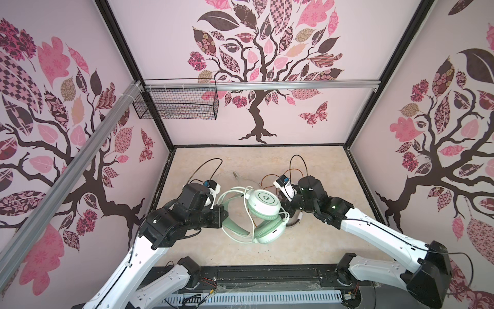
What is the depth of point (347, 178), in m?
1.073
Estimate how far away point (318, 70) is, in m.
0.911
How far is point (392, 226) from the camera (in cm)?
91.4
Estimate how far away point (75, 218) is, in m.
0.595
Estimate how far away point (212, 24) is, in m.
0.750
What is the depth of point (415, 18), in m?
0.724
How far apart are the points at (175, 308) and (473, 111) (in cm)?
119.7
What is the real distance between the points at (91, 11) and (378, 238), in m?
1.154
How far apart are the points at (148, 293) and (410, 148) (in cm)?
108.4
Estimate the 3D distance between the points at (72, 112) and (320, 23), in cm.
94.4
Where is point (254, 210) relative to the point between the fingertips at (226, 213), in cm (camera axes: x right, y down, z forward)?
10.0, -4.7, -14.4
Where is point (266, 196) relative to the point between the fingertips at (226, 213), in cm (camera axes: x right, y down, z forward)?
13.5, -7.9, -10.7
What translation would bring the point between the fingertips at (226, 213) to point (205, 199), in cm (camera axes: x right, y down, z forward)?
-3.2, -8.4, -17.4
